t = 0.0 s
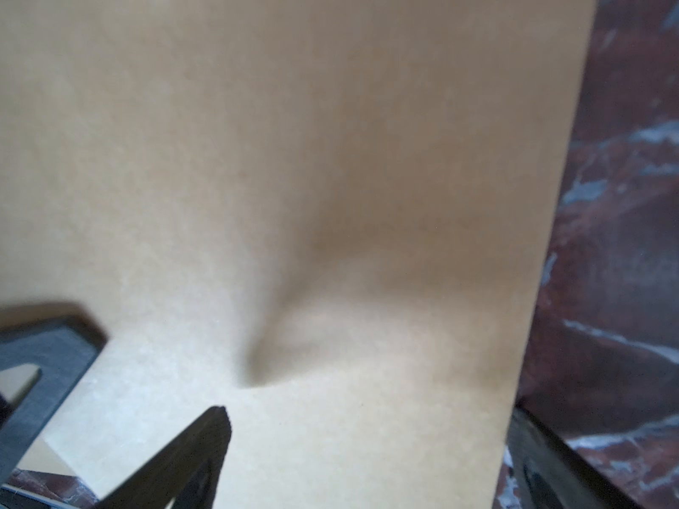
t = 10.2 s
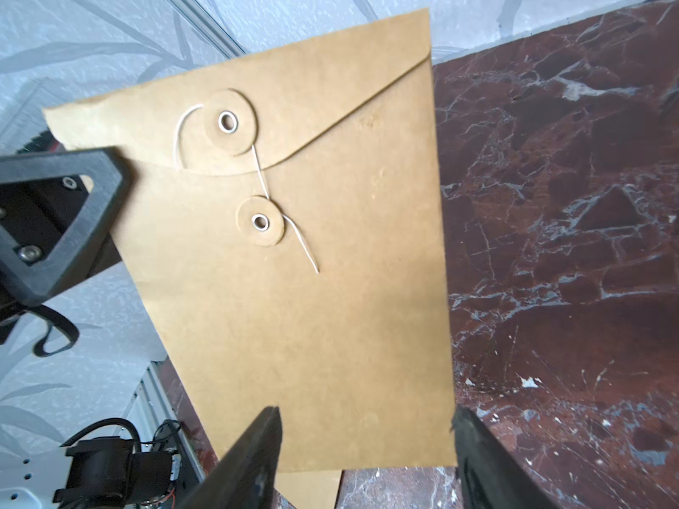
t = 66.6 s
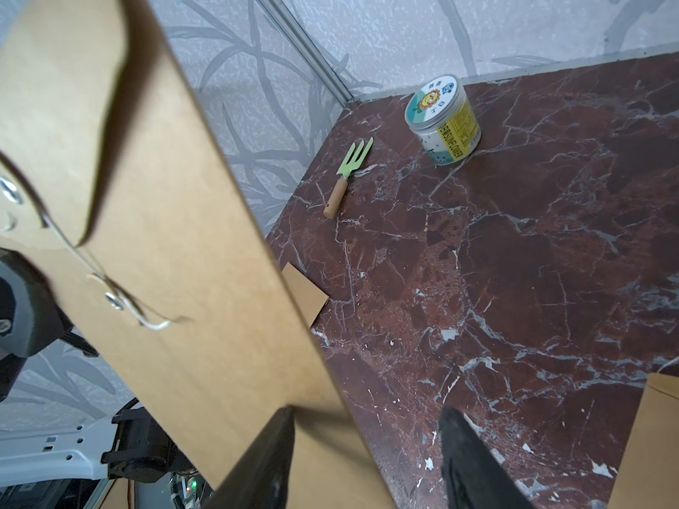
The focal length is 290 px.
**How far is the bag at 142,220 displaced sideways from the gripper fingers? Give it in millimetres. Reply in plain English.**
Just about 62 mm to the left.

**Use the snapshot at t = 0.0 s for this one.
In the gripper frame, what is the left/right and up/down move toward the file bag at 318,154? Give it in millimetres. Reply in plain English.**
The offset is 12 mm to the left and 77 mm up.

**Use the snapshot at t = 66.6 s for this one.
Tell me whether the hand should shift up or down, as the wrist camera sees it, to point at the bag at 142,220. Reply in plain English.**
Up, in the image.

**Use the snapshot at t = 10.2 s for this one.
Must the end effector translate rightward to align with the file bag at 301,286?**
no

